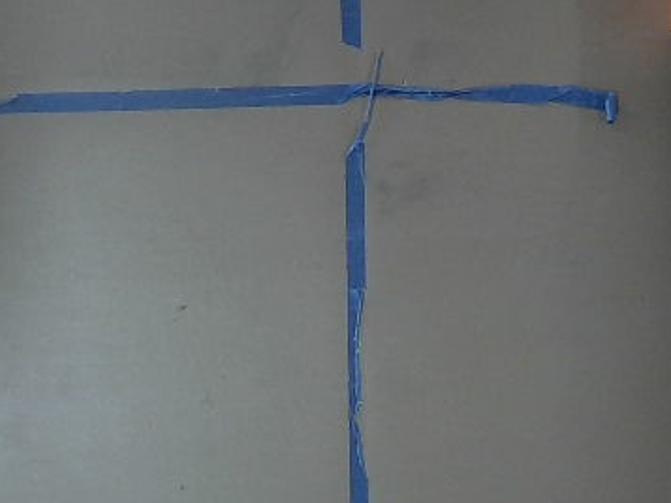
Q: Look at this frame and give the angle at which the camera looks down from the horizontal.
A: 84°
